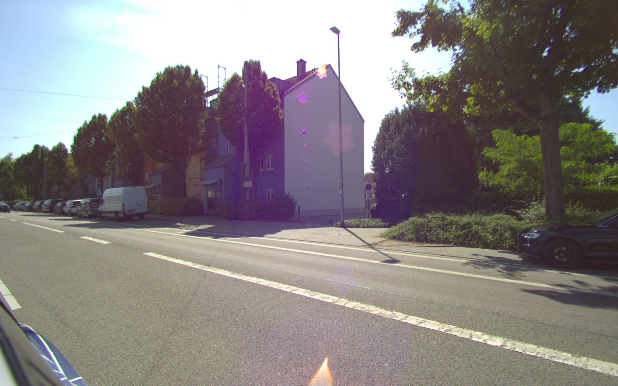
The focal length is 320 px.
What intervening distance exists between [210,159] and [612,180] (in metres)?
27.8

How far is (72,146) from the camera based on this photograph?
140 feet

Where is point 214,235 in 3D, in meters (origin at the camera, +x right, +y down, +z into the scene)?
(-4.10, 1.94, 14.64)

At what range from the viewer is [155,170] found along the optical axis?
39699 millimetres

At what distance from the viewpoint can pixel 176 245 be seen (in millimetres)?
10343

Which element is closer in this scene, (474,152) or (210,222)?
(474,152)

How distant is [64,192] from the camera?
195 ft

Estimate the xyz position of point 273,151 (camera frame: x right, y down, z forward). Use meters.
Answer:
(-2.40, -3.07, 25.38)

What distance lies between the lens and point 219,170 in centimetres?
2602

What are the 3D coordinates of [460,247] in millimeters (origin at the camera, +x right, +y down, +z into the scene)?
(4935, 1716, 10129)

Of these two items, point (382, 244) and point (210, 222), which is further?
point (210, 222)

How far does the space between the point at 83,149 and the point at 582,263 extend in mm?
48657

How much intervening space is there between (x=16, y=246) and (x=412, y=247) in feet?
41.8

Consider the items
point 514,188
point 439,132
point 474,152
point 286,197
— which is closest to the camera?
point 514,188

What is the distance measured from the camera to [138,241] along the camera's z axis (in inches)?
447

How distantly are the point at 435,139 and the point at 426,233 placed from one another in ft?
17.7

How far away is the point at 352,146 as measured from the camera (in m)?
31.4

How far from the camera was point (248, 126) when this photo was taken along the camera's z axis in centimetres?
2191

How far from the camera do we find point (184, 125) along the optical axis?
27.2 meters

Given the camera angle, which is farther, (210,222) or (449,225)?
(210,222)

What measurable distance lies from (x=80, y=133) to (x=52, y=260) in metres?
42.9

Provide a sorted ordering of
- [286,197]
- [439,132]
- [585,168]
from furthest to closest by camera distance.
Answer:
[286,197]
[439,132]
[585,168]

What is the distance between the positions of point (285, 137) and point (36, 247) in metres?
17.1
